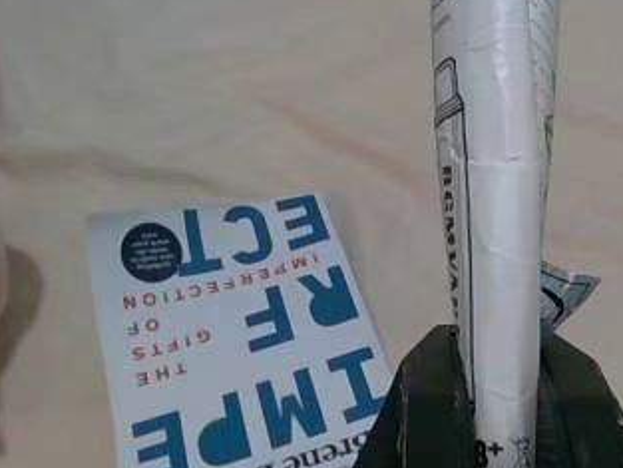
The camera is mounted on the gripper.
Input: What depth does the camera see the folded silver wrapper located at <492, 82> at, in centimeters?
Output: 8.9 centimeters
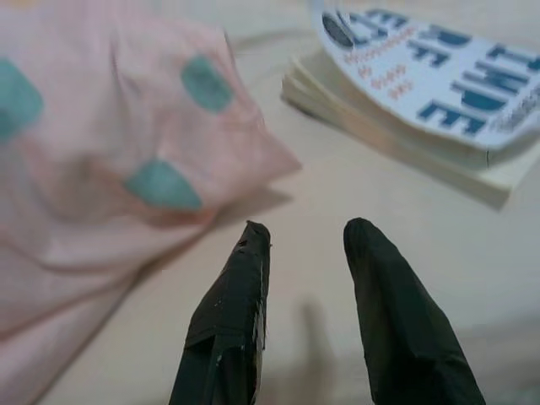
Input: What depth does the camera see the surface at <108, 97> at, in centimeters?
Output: 16.7 centimeters
